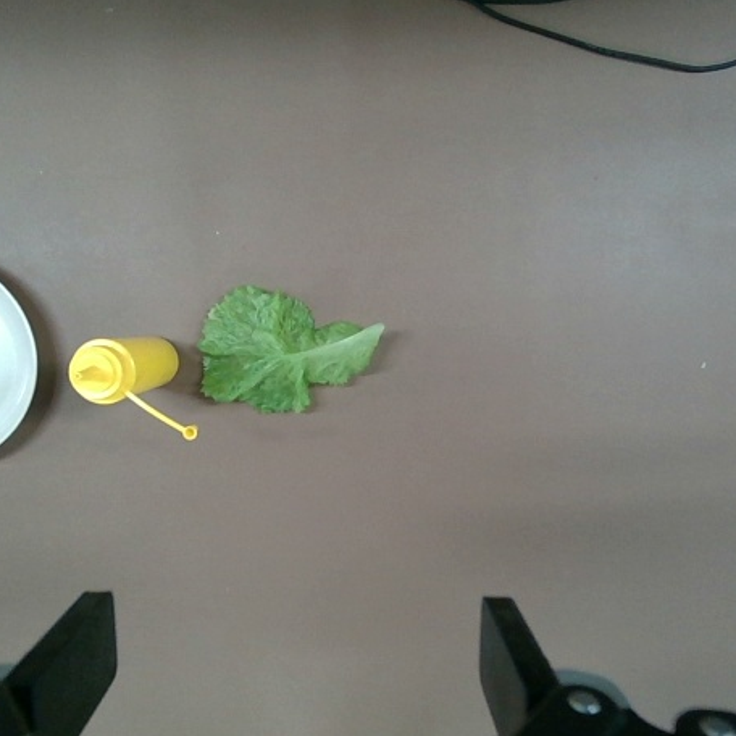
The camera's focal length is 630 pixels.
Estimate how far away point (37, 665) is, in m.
0.12
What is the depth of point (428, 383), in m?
0.60
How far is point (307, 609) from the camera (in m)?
0.62
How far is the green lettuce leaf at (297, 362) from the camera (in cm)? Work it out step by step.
Real size ≈ 14.1 cm
Edges: (204, 332), (350, 379)
Size in pixels = √((350 - 204)² + (379 - 332)²) = 153 px
Depth = focal length · real size / size in pixels = 630 · 14.1 / 153 = 58.1 cm
